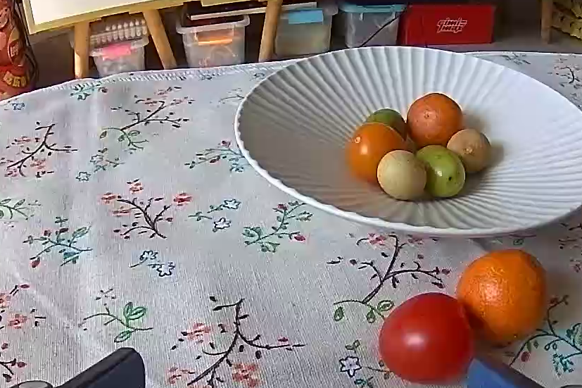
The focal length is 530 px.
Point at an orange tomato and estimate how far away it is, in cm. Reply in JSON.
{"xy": [371, 140], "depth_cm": 27.5}
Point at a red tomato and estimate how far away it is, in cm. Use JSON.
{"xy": [426, 343], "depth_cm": 18.7}
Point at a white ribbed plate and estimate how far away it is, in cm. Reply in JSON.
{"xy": [296, 121], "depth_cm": 30.8}
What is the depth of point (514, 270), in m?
0.196
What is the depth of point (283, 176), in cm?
24.2
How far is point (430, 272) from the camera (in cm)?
24.5
